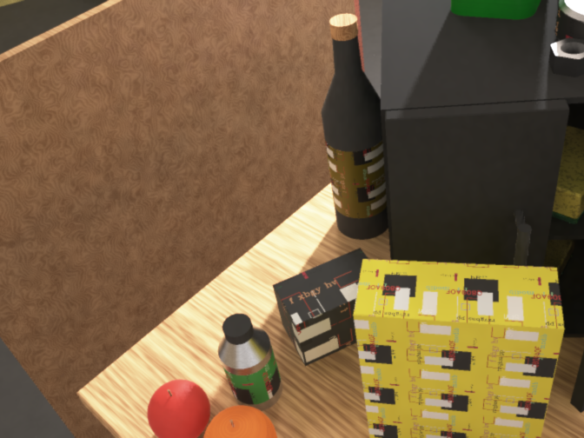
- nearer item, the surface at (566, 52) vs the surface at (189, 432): surface at (566, 52)
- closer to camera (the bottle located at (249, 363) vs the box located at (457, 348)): box
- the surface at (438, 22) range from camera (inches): 25.0
